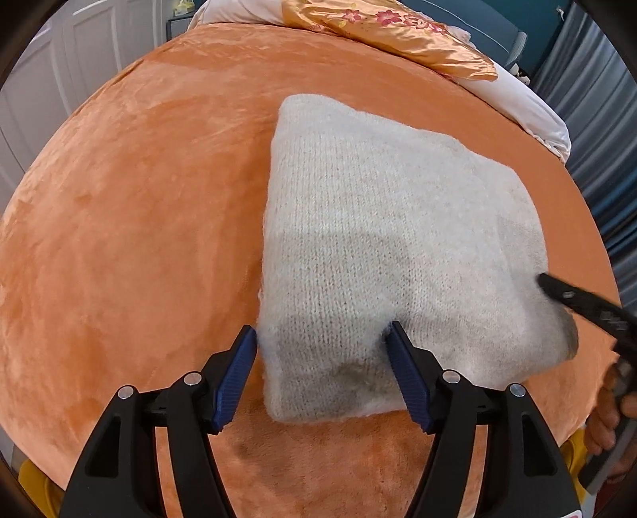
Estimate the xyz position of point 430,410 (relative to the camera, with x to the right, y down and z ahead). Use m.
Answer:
(0.034, 0.044, 0.062)

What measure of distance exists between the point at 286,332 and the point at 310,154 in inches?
4.34

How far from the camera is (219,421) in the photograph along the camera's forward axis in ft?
0.201

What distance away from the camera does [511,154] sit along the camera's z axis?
39.2cm

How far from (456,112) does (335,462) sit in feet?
1.964

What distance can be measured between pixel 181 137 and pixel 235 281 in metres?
0.176

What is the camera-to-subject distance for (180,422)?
5.1 cm

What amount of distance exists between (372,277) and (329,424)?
0.093 metres

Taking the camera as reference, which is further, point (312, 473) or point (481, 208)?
point (481, 208)

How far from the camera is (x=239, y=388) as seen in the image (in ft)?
0.280

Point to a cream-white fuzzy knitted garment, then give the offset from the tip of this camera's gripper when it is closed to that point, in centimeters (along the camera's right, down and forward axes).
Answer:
(382,255), offset (3.2, -4.2, -1.0)

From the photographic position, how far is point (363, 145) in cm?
15.8

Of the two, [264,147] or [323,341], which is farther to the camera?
[264,147]

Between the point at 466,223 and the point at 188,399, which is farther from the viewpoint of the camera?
the point at 466,223

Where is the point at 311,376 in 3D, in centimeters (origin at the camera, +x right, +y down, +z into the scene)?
(-0.4, 4.8, 10.3)

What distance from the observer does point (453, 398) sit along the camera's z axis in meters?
0.061

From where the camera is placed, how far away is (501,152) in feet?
1.215

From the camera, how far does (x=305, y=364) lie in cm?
10.3

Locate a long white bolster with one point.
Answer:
[534,111]

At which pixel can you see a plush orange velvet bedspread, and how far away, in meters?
[131, 222], 0.153 meters
